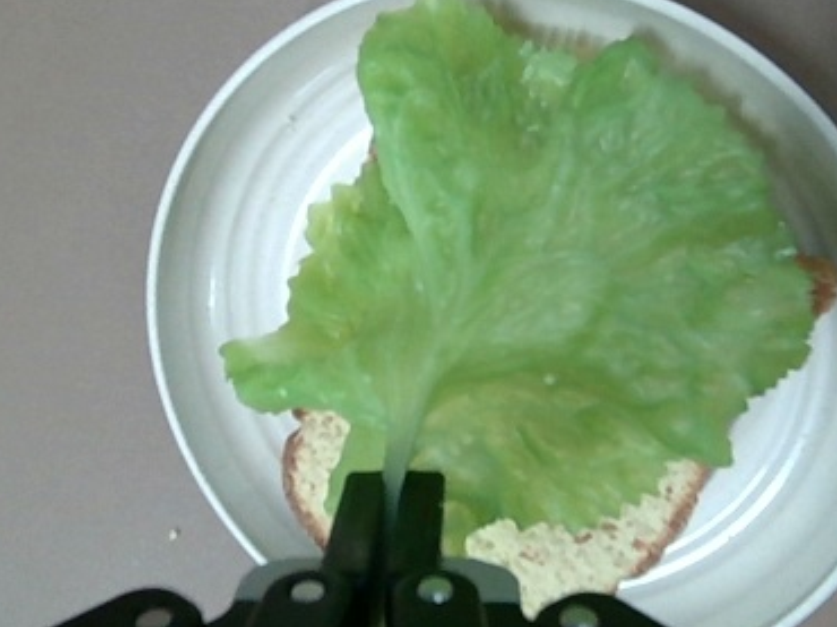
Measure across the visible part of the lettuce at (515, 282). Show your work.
Physical size ≈ 10.0 cm
Endpoints: (331, 198), (756, 393)
Size in pixels = √((756 - 331)² + (393 - 198)²) = 468 px
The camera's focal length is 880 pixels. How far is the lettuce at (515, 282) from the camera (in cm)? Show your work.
Depth = focal length × physical size / size in pixels = 880 × 10.0 / 468 = 18.8 cm
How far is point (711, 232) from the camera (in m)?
0.179
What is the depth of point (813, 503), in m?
0.220
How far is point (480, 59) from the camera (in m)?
0.188
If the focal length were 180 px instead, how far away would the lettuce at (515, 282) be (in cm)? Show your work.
Depth = focal length × physical size / size in pixels = 180 × 10.0 / 468 = 3.8 cm
